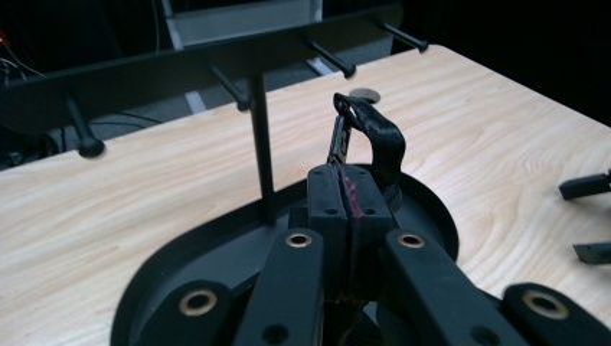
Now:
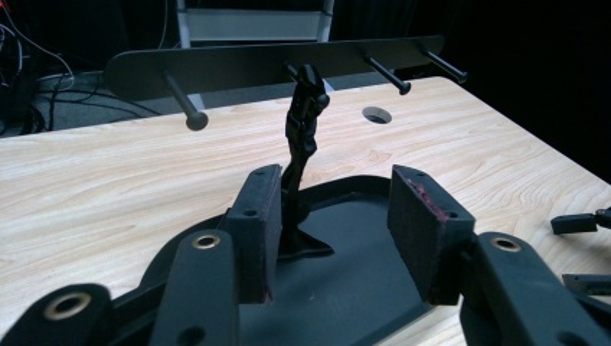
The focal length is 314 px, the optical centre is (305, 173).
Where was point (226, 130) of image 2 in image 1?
[207, 135]
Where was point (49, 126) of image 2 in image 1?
[62, 150]
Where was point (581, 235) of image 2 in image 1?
[596, 198]
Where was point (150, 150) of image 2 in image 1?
[132, 167]
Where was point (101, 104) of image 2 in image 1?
[108, 122]
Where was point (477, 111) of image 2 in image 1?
[474, 76]
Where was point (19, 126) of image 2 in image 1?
[34, 154]
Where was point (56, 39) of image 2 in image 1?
[57, 65]
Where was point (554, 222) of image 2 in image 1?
[562, 188]
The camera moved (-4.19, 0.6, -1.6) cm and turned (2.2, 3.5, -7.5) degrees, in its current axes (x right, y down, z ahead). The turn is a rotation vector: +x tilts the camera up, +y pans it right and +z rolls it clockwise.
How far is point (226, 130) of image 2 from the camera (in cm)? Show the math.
Same point in image 1: (207, 135)
Lens distortion: small
Without the rotation = (207, 135) rotated by (-2.2, -3.5, 7.5) degrees = (191, 133)
Disparity in x = 191 - 226 = -35 px
Pixels from centre = 191 - 305 = -114 px
Depth = (focal length * move right - pixels from centre * move ahead) / disparity = (314 * (-4.19) - (-114) * (-1.6)) / (-35) = (-1315.66 - 182.4) / (-35) = -1498.06 / (-35) = 42.8 cm
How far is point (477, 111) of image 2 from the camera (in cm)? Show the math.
Same point in image 1: (474, 76)
Lens distortion: small
Without the rotation = (474, 76) rotated by (-2.2, -3.5, 7.5) degrees = (458, 112)
Disparity in x = 458 - 477 = -19 px
Pixels from centre = 458 - 305 = 153 px
Depth = (focal length * move right - pixels from centre * move ahead) / disparity = (314 * (-4.19) - 153 * (-1.6)) / (-19) = (-1315.66 - (-244.8)) / (-19) = -1070.86 / (-19) = 56.4 cm
